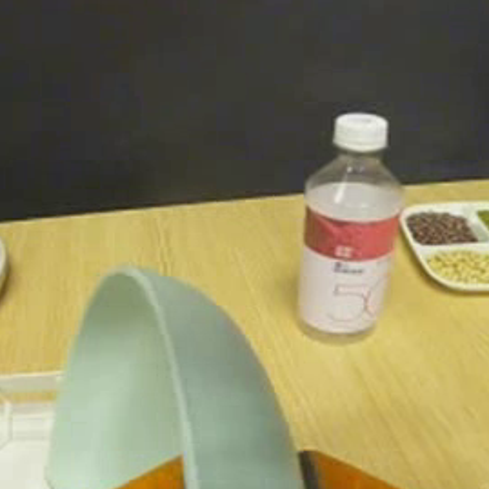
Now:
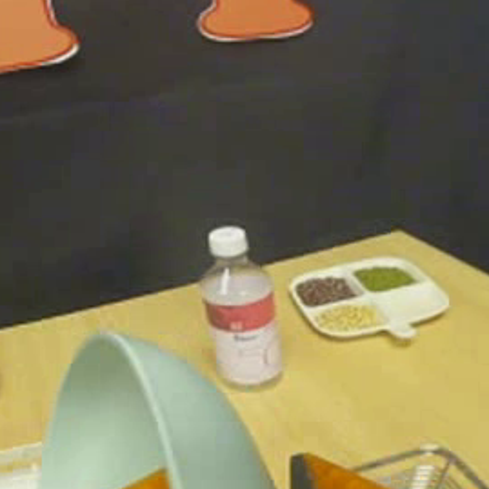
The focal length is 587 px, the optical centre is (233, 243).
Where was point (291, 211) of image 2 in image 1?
[414, 133]
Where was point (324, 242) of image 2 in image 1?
[444, 174]
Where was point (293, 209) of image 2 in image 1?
[416, 131]
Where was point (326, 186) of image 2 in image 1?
[457, 116]
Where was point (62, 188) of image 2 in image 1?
[153, 65]
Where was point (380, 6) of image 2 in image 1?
out of view
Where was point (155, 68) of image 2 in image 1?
out of view
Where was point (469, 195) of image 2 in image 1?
out of view
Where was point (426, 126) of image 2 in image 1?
out of view
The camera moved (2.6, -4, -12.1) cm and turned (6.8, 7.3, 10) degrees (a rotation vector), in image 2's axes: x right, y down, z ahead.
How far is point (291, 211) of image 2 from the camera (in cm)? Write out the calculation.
Match in image 1: (414, 133)
Lens distortion: too large to triangulate
Depth by eye ≈ 83.5 cm
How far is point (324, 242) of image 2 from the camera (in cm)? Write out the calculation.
Match in image 1: (444, 174)
Lens distortion: too large to triangulate
Depth by eye ≈ 87.6 cm
